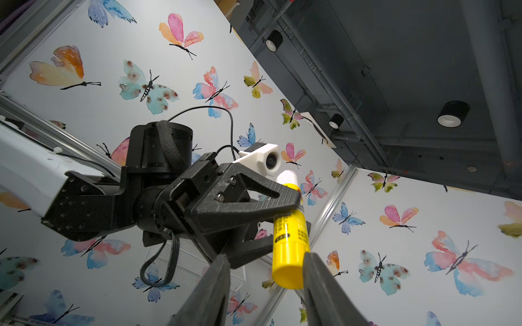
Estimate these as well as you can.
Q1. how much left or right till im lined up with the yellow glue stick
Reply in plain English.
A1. Measured sideways from the fingers, the position of the yellow glue stick is 1.7 centimetres right.

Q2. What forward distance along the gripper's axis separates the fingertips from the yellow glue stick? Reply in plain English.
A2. Projected onto the approach axis, the distance from the fingertips to the yellow glue stick comes to 2.1 centimetres.

